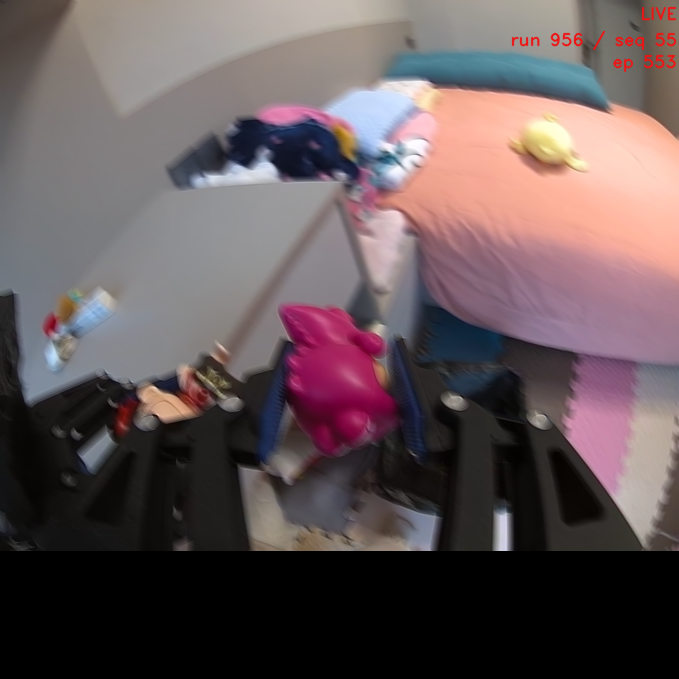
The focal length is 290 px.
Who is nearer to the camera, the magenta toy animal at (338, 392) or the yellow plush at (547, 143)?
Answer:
the magenta toy animal
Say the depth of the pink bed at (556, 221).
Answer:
approximately 56.0 cm
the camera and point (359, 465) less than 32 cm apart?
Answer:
no
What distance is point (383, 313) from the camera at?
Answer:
approximately 58.0 cm
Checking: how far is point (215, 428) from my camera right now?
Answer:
approximately 6.5 cm
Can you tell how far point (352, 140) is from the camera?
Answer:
approximately 66.5 cm
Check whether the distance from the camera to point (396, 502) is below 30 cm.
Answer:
no
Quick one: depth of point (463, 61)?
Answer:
approximately 123.6 cm
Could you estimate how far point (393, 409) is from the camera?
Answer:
approximately 9.2 cm
